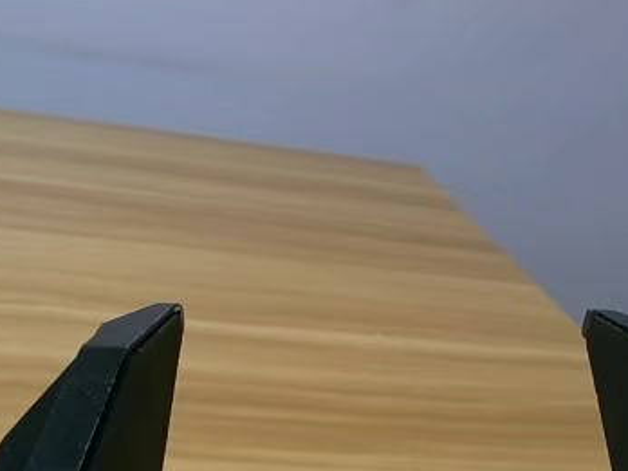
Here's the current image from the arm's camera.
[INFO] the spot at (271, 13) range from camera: 100 cm
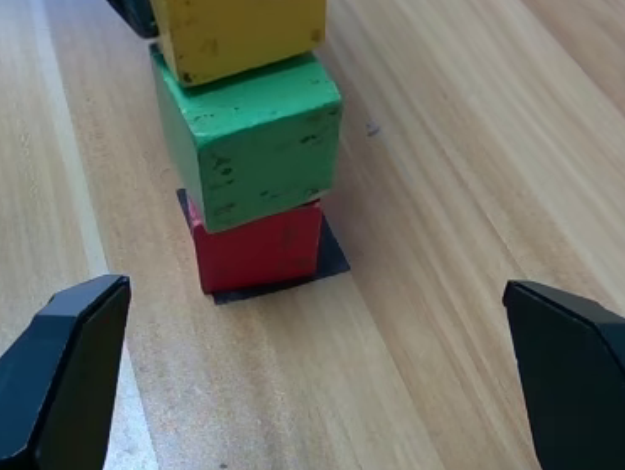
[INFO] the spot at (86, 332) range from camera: 10 cm
